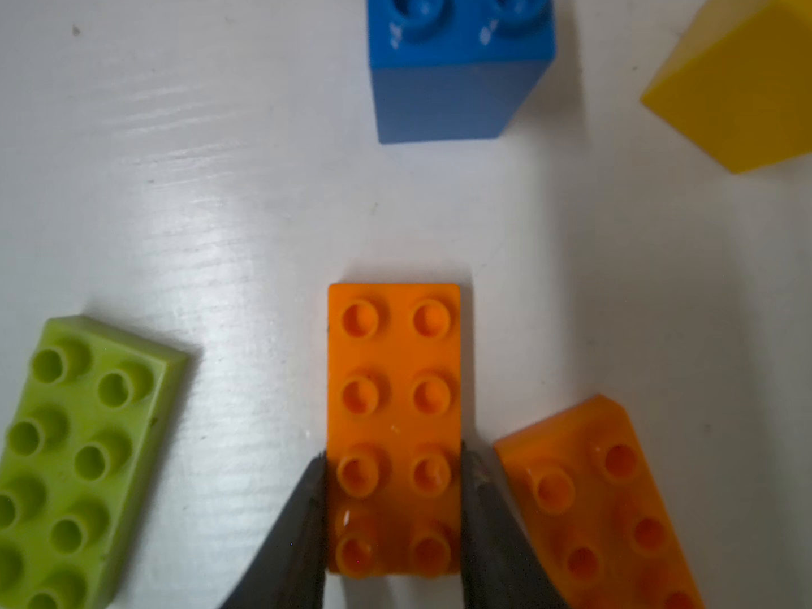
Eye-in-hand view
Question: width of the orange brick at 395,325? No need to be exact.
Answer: Probably around 0.03 m.

